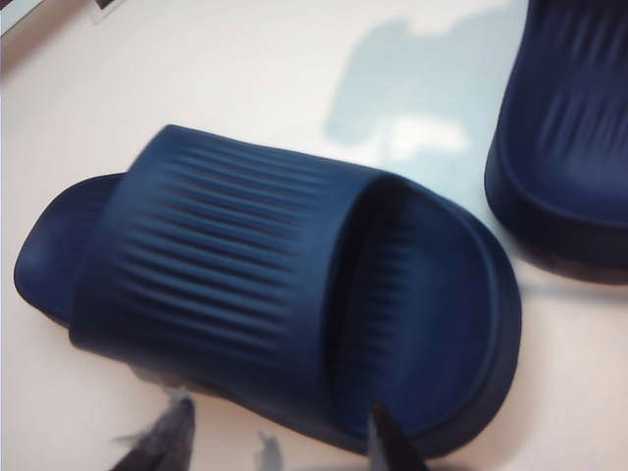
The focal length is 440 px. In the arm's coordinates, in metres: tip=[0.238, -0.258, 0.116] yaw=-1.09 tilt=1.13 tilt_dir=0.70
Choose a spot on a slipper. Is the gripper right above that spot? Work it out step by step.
Slipper: pixel (312, 287)
Where the gripper would land: (393, 463)
Offset right in the image ≈ -0.006 m
Offset up in the image ≈ 0.044 m
Image right, in the arm's axes = (cos(yaw), sin(yaw)) = (cos(-1.09), sin(-1.09)) = (0.462, -0.887)
Image up, in the arm's axes = (-sin(yaw), cos(yaw)) = (0.887, 0.462)
Move = offset right × image right + offset up × image up = -0.006 × (0.462, -0.887) + 0.044 × (0.887, 0.462) = (0.036, 0.026) m
Goal = tip + move = (0.238, -0.258) + (0.036, 0.026) = (0.274, -0.232) m
Length of the move = √(0.036² + 0.026²) = 0.044 m
Lined up (within 0.02 m)? 0.044 ≥ 0.02, so no
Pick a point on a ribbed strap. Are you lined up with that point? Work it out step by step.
Ribbed strap: pixel (206, 277)
Where the gripper would land: (393, 463)
Offset right in the image ≈ -0.043 m
Offset up in the image ≈ 0.050 m
Image right, in the arm's axes = (cos(yaw), sin(yaw)) = (cos(-1.09), sin(-1.09)) = (0.462, -0.887)
Image up, in the arm's axes = (-sin(yaw), cos(yaw)) = (0.887, 0.462)
Move = offset right × image right + offset up × image up = -0.043 × (0.462, -0.887) + 0.050 × (0.887, 0.462) = (0.024, 0.061) m
Goal = tip + move = (0.238, -0.258) + (0.024, 0.061) = (0.262, -0.197) m
Length of the move = √(0.024² + 0.061²) = 0.066 m
Lined up (within 0.02 m)? 0.066 ≥ 0.02, so no
